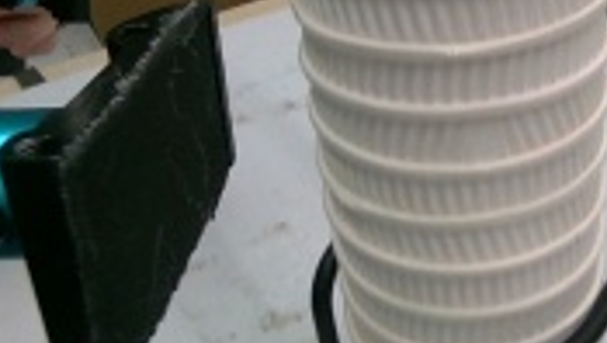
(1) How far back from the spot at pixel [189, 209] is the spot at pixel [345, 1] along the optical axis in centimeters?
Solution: 5.7 centimetres.
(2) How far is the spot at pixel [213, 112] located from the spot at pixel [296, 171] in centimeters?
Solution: 41.4 centimetres.
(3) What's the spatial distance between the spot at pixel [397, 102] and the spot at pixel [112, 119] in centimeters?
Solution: 9.2 centimetres.
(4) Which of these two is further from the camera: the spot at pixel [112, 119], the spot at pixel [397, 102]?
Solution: The spot at pixel [397, 102].
